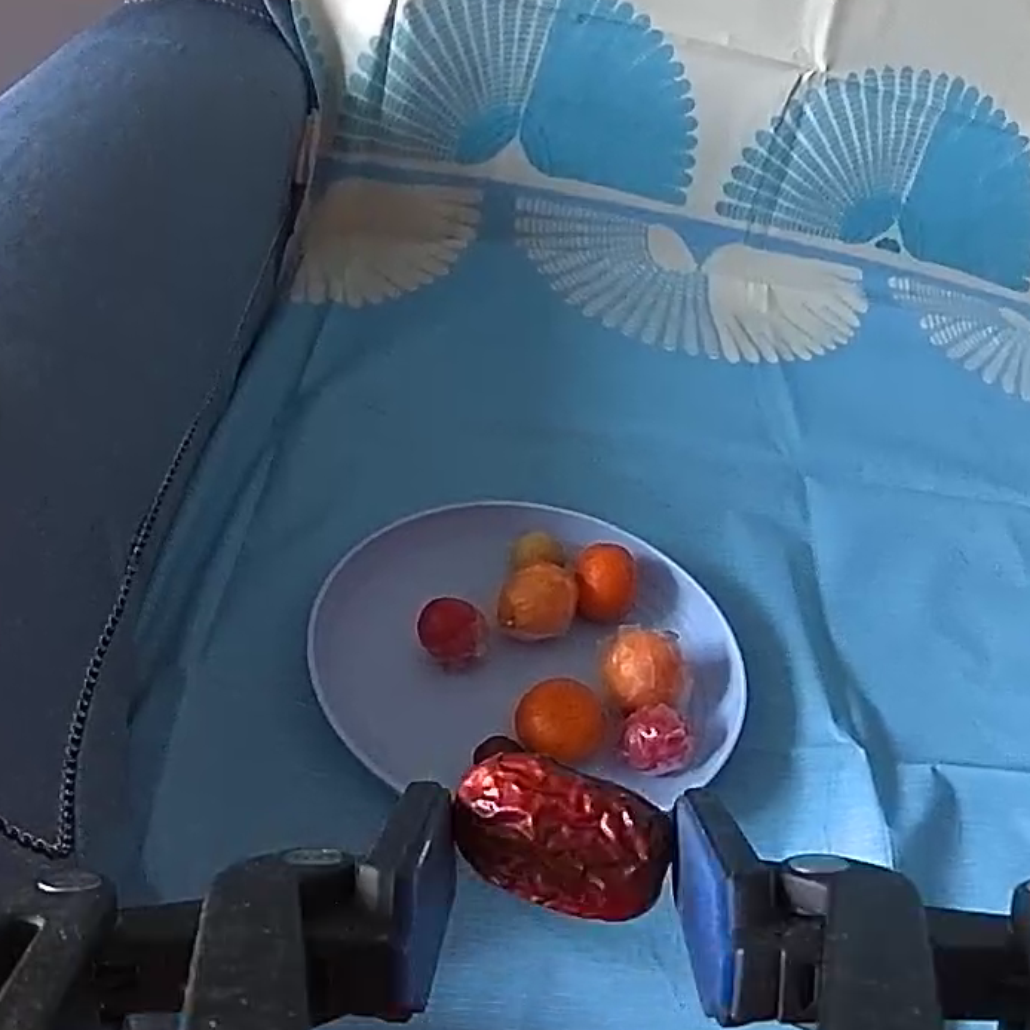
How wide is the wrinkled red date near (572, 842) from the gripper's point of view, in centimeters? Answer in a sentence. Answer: The true width of the wrinkled red date near (572, 842) is 1.8cm.
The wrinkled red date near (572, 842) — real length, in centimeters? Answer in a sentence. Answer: The longest side of the wrinkled red date near (572, 842) is approximately 2.9cm.
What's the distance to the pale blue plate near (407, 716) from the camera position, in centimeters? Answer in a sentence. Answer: The z-distance from the camera to the pale blue plate near (407, 716) is 46.3cm.
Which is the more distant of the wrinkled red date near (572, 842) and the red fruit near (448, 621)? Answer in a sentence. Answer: Between the wrinkled red date near (572, 842) and the red fruit near (448, 621), the more distant from the lens is the red fruit.
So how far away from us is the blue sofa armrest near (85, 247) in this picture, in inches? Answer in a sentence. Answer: Relative to the camera, the blue sofa armrest near (85, 247) sits at a depth of 18.0in.
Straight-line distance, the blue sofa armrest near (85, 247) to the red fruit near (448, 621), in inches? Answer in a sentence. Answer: The distance separating the blue sofa armrest near (85, 247) and the red fruit near (448, 621) is roughly 9.4in.
